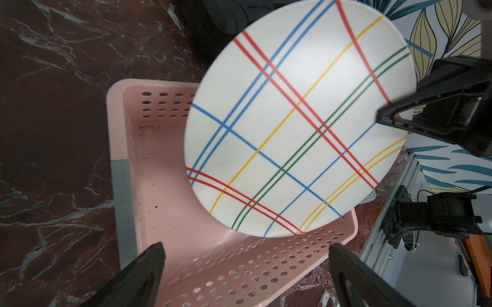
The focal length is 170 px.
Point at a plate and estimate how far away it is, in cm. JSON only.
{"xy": [289, 152], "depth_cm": 18.1}
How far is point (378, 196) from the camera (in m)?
0.480
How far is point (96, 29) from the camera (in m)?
0.218
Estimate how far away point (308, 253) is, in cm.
23.2
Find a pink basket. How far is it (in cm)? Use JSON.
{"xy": [226, 267], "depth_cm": 22.4}
